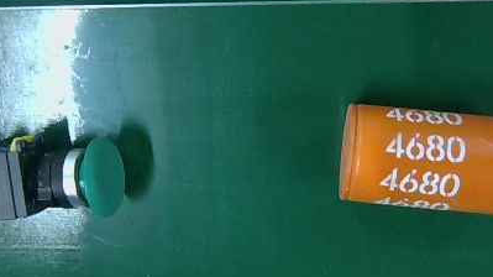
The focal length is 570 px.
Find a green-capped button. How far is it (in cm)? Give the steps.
Location: (101, 173)
Opposite edges: (101, 139), (101, 215)
Apparent span = 215 - 139 = 76 px
Physical span ≈ 3.7 cm
Distance = focal length · physical span / apparent span = 570 · 3.7 / 76 = 27.8 cm
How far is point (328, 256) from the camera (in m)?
0.304
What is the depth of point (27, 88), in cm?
28.0
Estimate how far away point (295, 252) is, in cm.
30.3
